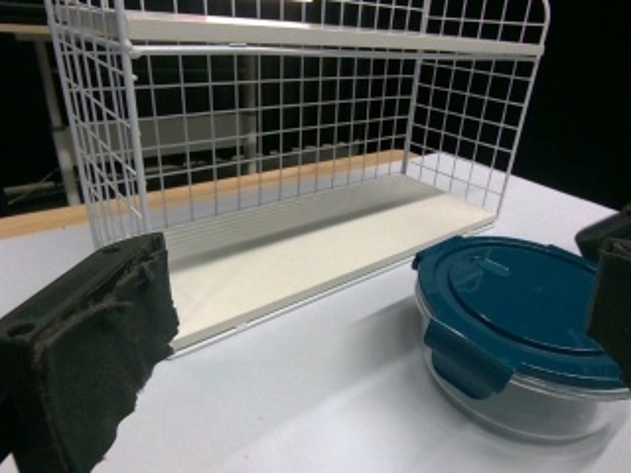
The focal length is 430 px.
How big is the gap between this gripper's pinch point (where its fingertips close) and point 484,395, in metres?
0.145

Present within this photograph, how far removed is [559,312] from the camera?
0.239 meters

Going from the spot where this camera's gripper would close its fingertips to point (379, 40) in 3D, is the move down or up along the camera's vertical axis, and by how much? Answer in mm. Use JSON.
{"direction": "up", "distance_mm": 141}

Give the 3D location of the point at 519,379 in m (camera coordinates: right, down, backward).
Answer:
(0.101, 0.071, -0.206)

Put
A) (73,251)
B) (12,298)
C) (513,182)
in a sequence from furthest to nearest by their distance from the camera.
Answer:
(513,182)
(73,251)
(12,298)

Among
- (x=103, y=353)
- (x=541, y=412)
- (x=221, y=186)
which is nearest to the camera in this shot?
(x=103, y=353)

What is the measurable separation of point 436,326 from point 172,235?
270mm

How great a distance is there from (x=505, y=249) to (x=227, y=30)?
0.754 ft

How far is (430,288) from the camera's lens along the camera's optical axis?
253 mm

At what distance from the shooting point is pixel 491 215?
495 millimetres

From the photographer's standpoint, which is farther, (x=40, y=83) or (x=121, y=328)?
(x=40, y=83)

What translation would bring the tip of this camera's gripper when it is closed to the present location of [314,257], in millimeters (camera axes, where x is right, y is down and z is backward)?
(-16, 11, -275)

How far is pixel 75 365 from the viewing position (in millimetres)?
63

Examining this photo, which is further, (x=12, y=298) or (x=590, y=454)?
(x=12, y=298)

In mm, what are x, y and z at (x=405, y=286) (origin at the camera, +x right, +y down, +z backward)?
(80, 45, -377)

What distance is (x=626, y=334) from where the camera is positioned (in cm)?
7.7

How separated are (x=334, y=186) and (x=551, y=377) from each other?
1.263 ft

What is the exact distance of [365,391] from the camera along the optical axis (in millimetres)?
270

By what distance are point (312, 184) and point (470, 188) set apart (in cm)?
23.1

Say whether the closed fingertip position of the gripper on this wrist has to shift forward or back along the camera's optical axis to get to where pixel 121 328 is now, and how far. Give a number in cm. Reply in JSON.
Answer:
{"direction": "back", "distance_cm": 3.9}

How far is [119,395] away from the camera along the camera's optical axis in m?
0.074

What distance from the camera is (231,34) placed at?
214 millimetres

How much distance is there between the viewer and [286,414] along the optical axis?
0.253 m

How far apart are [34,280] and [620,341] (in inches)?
15.63

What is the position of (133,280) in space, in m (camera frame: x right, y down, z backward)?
(-0.032, 0.008, -0.078)

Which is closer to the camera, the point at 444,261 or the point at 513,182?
the point at 444,261

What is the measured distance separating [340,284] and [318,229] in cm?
8.4
